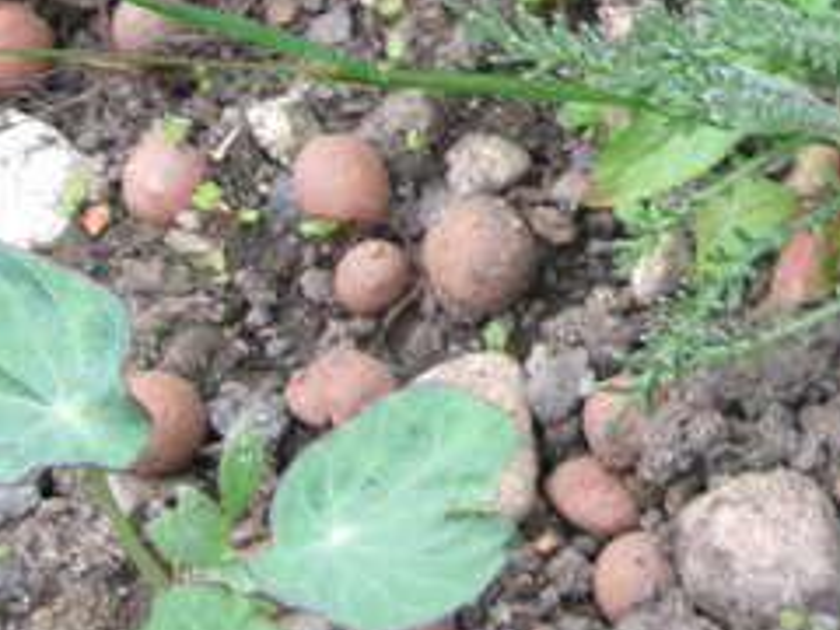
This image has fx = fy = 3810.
how far past the small weed seedling at x=204, y=593 is pixel x=320, y=243, depth-wise
a. 11 centimetres
b. 5 centimetres
c. 2 centimetres
a
Find the depth of the round green leaf at x=393, y=512.
a. 6 centimetres
b. 27 centimetres
c. 57 centimetres
d. 13 centimetres
c
Pixel x=400, y=449 is how far from the camera?
a. 58 centimetres
b. 91 centimetres
c. 144 centimetres
d. 226 centimetres
a
How far does pixel x=813, y=495 lie from the point of view of this shot?
a. 105 centimetres
b. 64 centimetres
b
Length of the straight line joining the small weed seedling at x=204, y=593 and the round green leaf at x=393, y=512?
a. 2 centimetres
b. 1 centimetre
c. 3 centimetres
c
How far is pixel x=320, y=243 to pixel x=400, y=449?
a. 8 centimetres
b. 11 centimetres
b
How far is pixel x=596, y=411 away from pixel x=813, y=495?
a. 9 centimetres
b. 4 centimetres
c. 1 centimetre
d. 2 centimetres
b
